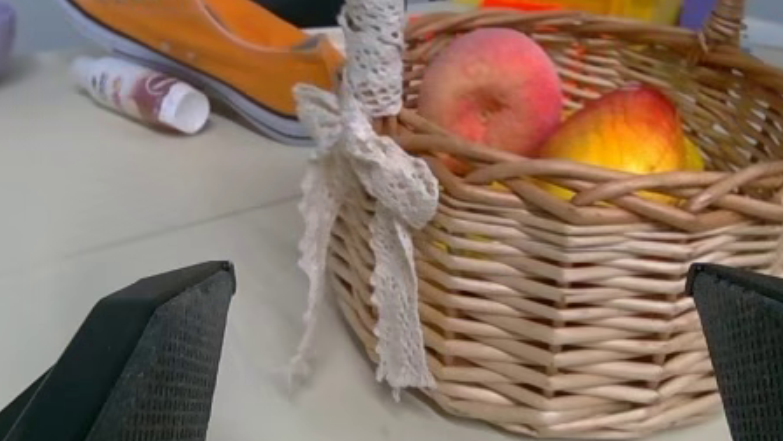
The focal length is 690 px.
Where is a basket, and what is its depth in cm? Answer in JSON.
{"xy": [595, 322], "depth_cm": 21.1}
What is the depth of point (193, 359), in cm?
8.5
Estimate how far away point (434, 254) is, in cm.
21.6
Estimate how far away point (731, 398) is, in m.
0.092
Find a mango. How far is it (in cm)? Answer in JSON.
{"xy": [623, 132], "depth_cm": 23.5}
